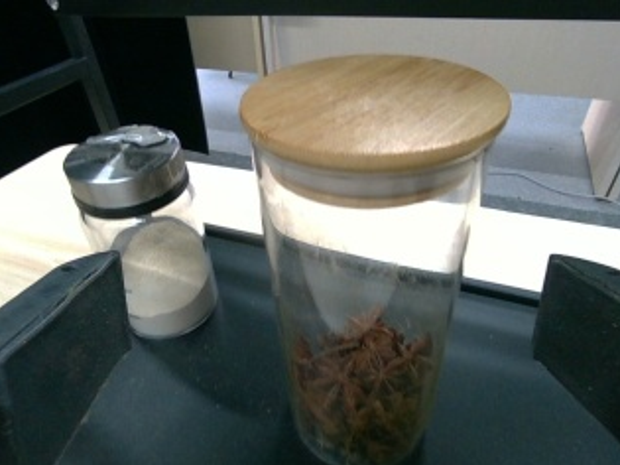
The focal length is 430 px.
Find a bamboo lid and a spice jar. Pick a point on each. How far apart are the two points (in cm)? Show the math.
Bamboo lid: at (355, 113), depth ≈ 10.2 cm
Spice jar: at (124, 170), depth ≈ 19.0 cm
Offset in the image plane ≈ 8.9 cm
Depth offset = 19.0 - 10.2 = 8.8 cm
Distance = √(offset in the image plane² + depth offset²) = √(8.9² + 8.8²) = 12.5 cm
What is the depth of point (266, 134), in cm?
9.7
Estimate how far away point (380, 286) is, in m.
0.12
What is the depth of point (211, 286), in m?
0.26
